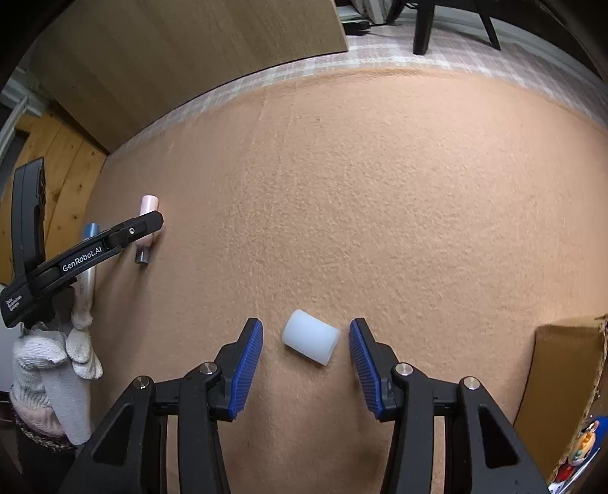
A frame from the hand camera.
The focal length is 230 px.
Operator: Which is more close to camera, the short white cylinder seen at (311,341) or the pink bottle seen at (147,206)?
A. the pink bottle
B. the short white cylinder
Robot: B
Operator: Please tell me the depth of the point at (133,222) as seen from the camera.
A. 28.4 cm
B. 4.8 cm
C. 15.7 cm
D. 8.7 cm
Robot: C
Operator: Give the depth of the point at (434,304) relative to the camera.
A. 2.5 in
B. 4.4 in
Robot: B
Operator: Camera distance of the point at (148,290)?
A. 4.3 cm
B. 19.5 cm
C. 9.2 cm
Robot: B
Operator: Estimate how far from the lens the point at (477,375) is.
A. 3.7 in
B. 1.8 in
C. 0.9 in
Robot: A
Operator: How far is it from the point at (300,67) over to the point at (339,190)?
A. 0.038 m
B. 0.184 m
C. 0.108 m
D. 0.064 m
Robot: B
